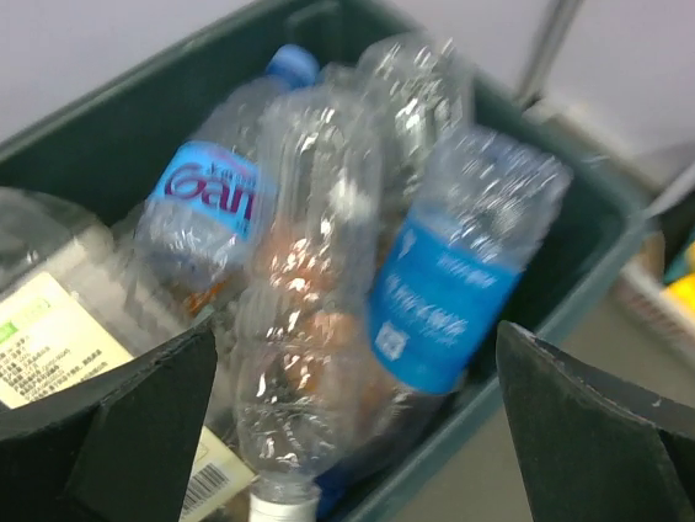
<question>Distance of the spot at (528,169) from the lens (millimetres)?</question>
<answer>219 mm</answer>
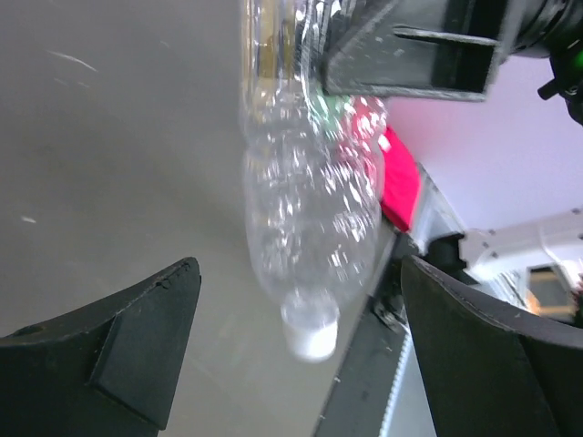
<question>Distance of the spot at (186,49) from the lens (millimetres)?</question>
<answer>475 mm</answer>
